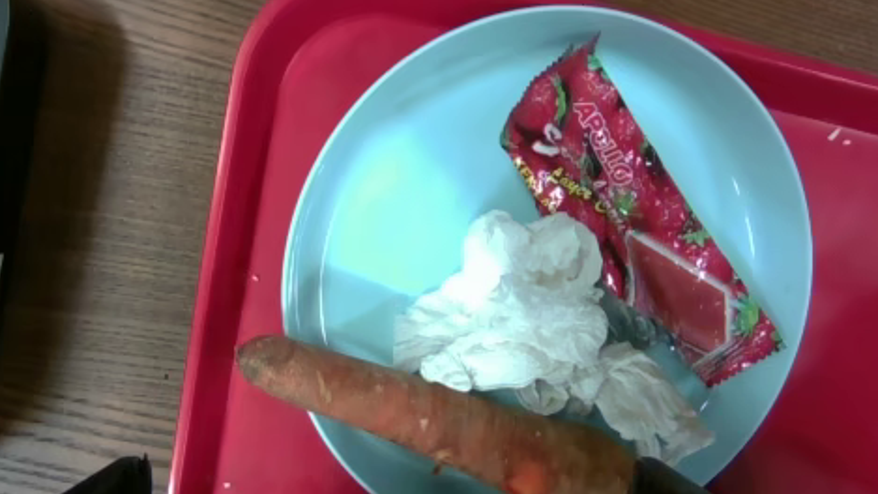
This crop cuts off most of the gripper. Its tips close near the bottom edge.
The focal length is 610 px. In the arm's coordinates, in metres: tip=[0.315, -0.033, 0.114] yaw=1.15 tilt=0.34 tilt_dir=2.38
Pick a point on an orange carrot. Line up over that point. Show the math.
Orange carrot: pixel (545, 459)
Where the gripper would land: (350, 326)
Offset right in the picture ≈ 0.060 m
Offset up in the picture ≈ -0.037 m
Picture right, in the arm's axes = (cos(yaw), sin(yaw)) = (cos(1.15), sin(1.15)) = (0.408, 0.913)
Picture up, in the arm's axes = (-sin(yaw), cos(yaw)) = (-0.913, 0.408)
Move = offset right · picture right + offset up · picture up = 0.060 · (0.408, 0.913) + (-0.037) · (-0.913, 0.408) = (0.058, 0.040) m
Goal = tip + move = (0.315, -0.033) + (0.058, 0.040) = (0.373, 0.007) m
Distance to move = √(0.058² + 0.040²) = 0.070 m
Lined up to begin with (within 0.02 m)? 0.070 ≥ 0.02, so no
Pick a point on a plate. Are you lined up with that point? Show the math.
Plate: pixel (412, 173)
Where the gripper would land: (350, 326)
Offset right in the picture ≈ 0.021 m
Offset up in the picture ≈ 0.053 m
Picture right, in the arm's axes = (cos(yaw), sin(yaw)) = (cos(1.15), sin(1.15)) = (0.408, 0.913)
Picture up, in the arm's axes = (-sin(yaw), cos(yaw)) = (-0.913, 0.408)
Move = offset right · picture right + offset up · picture up = 0.021 · (0.408, 0.913) + 0.053 · (-0.913, 0.408) = (-0.040, 0.041) m
Goal = tip + move = (0.315, -0.033) + (-0.040, 0.041) = (0.275, 0.008) m
Distance to move = √((-0.040)² + 0.041²) = 0.057 m
Lined up (within 0.02 m)? 0.057 ≥ 0.02, so no
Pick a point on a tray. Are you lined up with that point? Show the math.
Tray: pixel (839, 476)
Where the gripper would land: (350, 326)
Offset right in the picture ≈ 0.205 m
Offset up in the picture ≈ -0.069 m
Picture right, in the arm's axes = (cos(yaw), sin(yaw)) = (cos(1.15), sin(1.15)) = (0.408, 0.913)
Picture up, in the arm's axes = (-sin(yaw), cos(yaw)) = (-0.913, 0.408)
Move = offset right · picture right + offset up · picture up = 0.205 · (0.408, 0.913) + (-0.069) · (-0.913, 0.408) = (0.147, 0.159) m
Goal = tip + move = (0.315, -0.033) + (0.147, 0.159) = (0.462, 0.126) m
Distance to move = √(0.147² + 0.159²) = 0.217 m
Lined up (within 0.02 m)? 0.217 ≥ 0.02, so no
